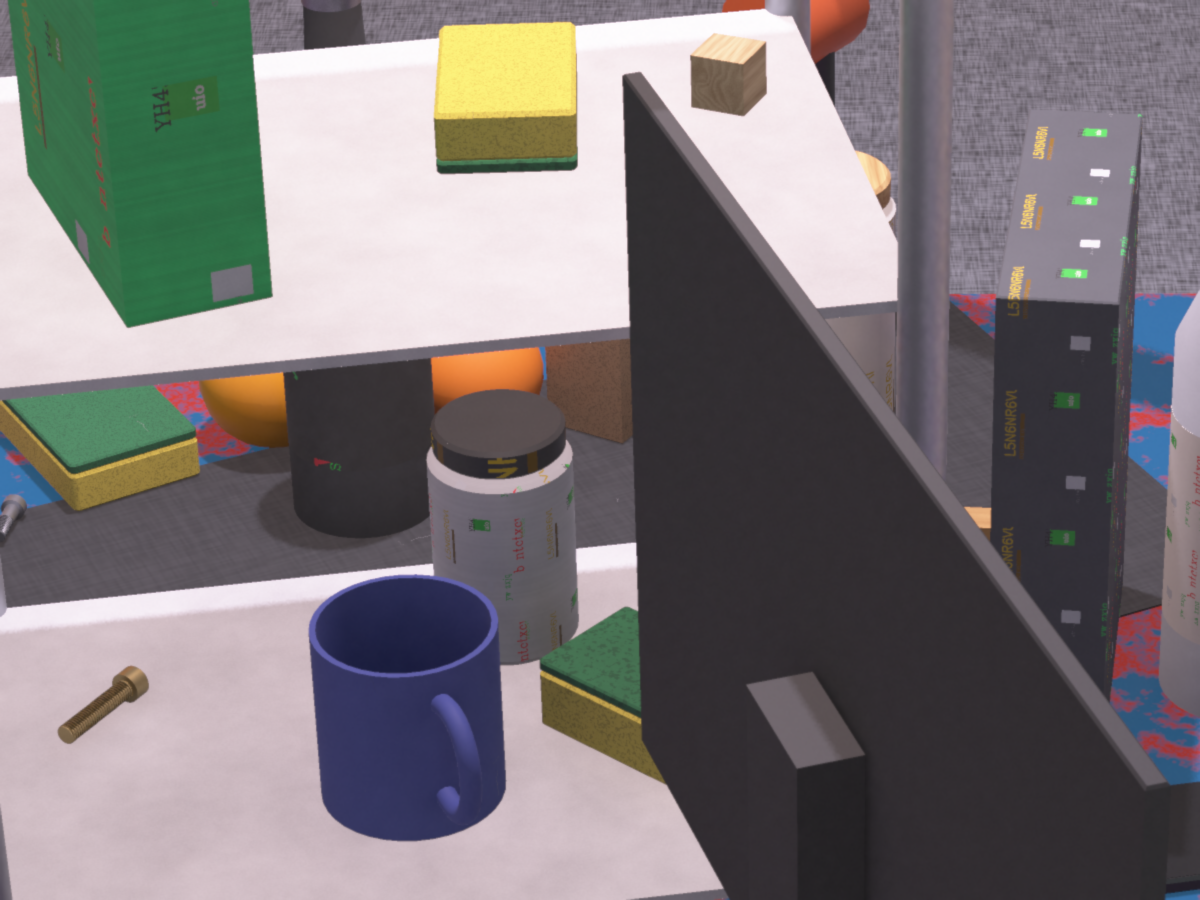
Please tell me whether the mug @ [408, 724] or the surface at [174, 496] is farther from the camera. The surface at [174, 496] is further away.
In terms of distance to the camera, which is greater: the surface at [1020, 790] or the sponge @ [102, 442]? The sponge @ [102, 442] is the more distant one.
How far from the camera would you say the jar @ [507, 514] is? Its depth is about 1.9m.
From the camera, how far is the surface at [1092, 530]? Depth: 1.8m.
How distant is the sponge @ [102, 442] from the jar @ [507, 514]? Just about 0.3m.
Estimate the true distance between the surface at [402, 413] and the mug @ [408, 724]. 0.3m
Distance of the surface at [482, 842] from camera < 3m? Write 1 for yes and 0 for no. 1
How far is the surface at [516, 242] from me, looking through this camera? The surface at [516, 242] sits about 1.7m away.
